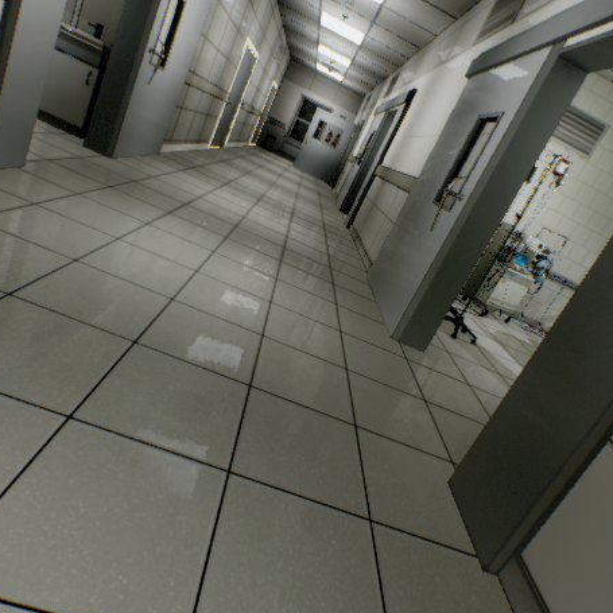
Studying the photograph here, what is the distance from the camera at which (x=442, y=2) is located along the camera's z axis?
526cm

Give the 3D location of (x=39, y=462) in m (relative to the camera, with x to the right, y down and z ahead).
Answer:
(-0.68, 0.40, 1.17)

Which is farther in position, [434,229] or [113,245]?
[434,229]

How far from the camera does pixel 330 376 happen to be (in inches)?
88.7

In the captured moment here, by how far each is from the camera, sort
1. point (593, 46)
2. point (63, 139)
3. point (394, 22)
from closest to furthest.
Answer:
point (593, 46) < point (63, 139) < point (394, 22)

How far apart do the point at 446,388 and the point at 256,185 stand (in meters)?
5.27

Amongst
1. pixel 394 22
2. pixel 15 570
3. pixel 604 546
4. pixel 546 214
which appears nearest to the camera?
pixel 15 570

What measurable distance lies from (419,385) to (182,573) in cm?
185

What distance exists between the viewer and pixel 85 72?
14.1 ft

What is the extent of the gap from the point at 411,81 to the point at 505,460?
7203 millimetres

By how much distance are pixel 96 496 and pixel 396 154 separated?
5727 mm

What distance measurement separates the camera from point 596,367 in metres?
1.33

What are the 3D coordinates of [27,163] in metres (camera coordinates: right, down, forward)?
(-2.01, -1.05, 3.16)

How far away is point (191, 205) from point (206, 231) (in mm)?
681

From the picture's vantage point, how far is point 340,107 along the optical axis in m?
15.9

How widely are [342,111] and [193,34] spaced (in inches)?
477

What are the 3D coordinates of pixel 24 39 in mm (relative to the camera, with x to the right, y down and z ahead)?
(-1639, -1565, 2503)

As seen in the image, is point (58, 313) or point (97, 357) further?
point (58, 313)

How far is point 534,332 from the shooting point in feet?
19.4

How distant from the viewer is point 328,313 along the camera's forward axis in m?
3.08

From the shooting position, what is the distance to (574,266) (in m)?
6.08

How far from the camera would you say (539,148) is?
2662mm
